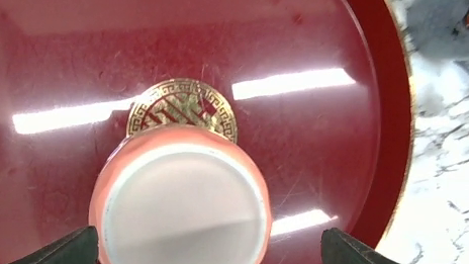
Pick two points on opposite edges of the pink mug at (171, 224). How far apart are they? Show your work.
Physical span ≈ 8.1 cm
Edge pixels: (89, 221), (270, 228)
Span in the image = √((270 - 89)² + (228 - 221)²) = 181 px
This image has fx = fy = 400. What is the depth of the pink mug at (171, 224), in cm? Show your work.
Depth = focal length · physical span / span in the image = 400 · 8.1 / 181 = 17.9 cm
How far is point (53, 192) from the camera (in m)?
0.242
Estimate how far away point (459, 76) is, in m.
0.293
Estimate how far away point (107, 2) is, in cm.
23.1
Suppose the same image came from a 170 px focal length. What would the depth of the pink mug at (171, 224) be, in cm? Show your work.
Depth = focal length · physical span / span in the image = 170 · 8.1 / 181 = 7.6 cm
